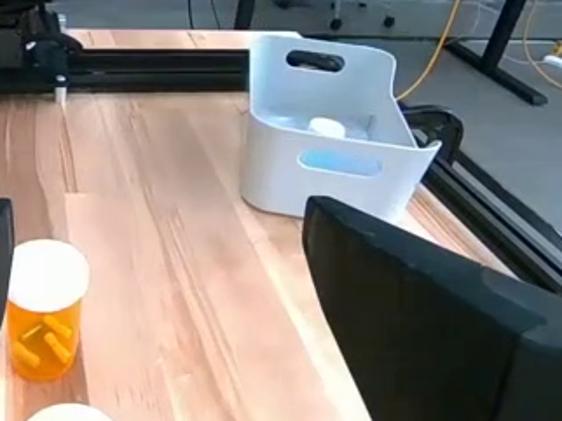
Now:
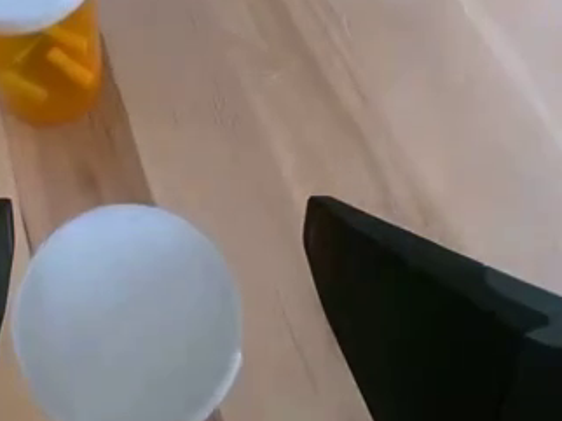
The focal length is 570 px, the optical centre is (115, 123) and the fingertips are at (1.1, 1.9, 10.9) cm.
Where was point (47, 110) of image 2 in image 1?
[37, 372]
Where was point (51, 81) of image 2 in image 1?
[43, 353]
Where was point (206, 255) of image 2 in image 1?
out of view
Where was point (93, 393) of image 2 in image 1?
out of view
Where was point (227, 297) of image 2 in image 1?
out of view
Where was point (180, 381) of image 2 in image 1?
out of view
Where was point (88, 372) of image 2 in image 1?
out of view
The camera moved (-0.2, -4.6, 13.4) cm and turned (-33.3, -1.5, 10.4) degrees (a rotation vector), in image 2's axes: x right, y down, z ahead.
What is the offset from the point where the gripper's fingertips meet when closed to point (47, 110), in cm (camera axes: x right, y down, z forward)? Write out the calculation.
In image 1: (37, 372)
Lens distortion: small
Corrected for the turn = (37, 372) rotated by (33.3, 1.5, -10.4) degrees = (71, 35)
Shift in y = 35 - 110 = -75 px
Pixels from centre = 35 - 123 = -88 px
Depth = (focal length * move down - pixels from centre * move ahead) / shift = (570 * (-4.6) - (-88) * 13.4) / (-75) = (-2622 - (-1179.2)) / (-75) = -1442.8 / (-75) = 19.2 cm
Right of the camera = (x - centre x) * depth / focal length = (47 - 115) * 19.2 / 570 = -2.3 cm
Down from the camera = (y - centre y) * depth / focal length = (110 - 123) * 19.2 / 570 = -0.4 cm
Offset = (right, down, depth) - fingertips = (-2.3, -0.4, 19.2) - (1.1, 1.9, 10.9) = (-3.4, -2.3, 8.3) cm
Would closing now pinch that exact spot? no
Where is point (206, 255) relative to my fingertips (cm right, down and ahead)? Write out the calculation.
In image 1: out of view, so can't triangulate
Depth ~ 11.3 cm
Right of the camera = (x - centre x) * depth / focal length = (206 - 115) * 11.3 / 570 = 1.8 cm
Down from the camera = (y - centre y) * depth / focal length = (255 - 123) * 11.3 / 570 = 2.6 cm
Offset = (right, down, depth) - fingertips = (1.8, 2.6, 11.3) - (1.1, 1.9, 10.9) = (0.7, 0.7, 0.4) cm
Would closing now pinch that exact spot? yes
